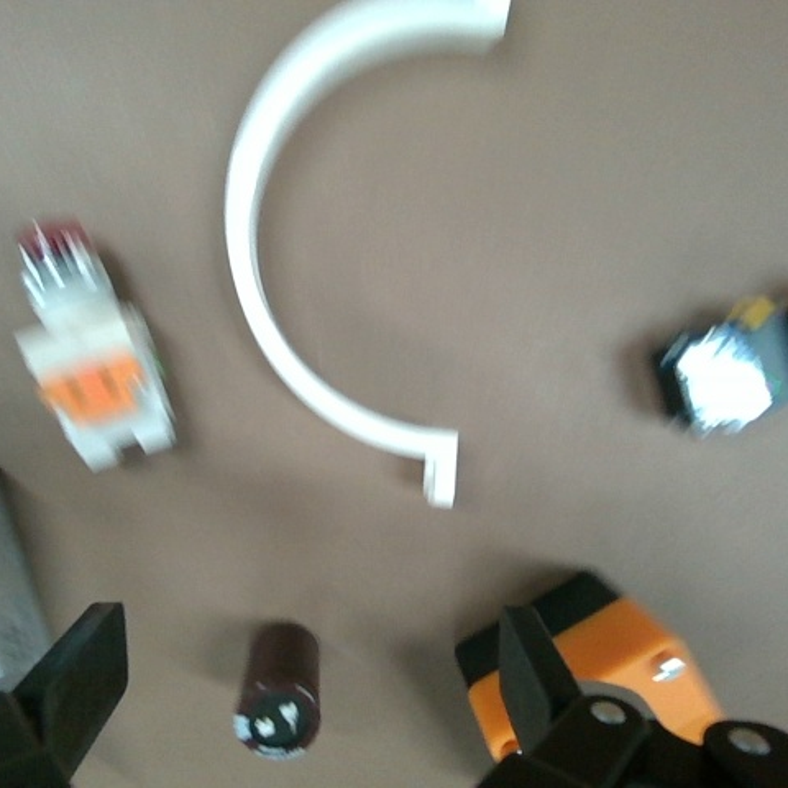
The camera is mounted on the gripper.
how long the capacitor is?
5.3 cm
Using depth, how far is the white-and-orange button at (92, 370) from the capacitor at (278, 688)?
12.7 cm
